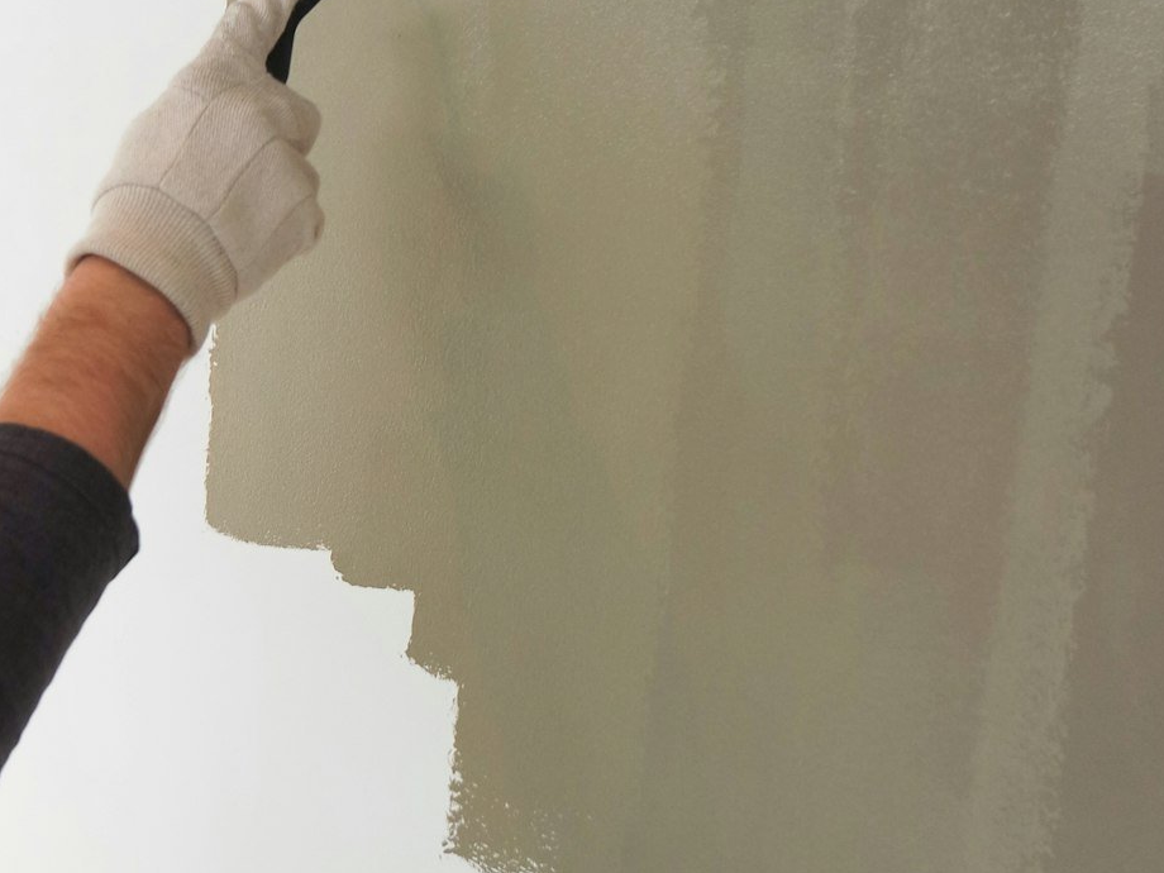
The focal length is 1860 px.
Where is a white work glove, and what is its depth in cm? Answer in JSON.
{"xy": [216, 166], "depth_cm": 90.4}
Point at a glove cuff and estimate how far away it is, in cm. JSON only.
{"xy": [161, 252], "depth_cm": 89.6}
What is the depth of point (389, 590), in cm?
100.0
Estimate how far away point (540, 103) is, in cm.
93.0
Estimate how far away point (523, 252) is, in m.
0.940
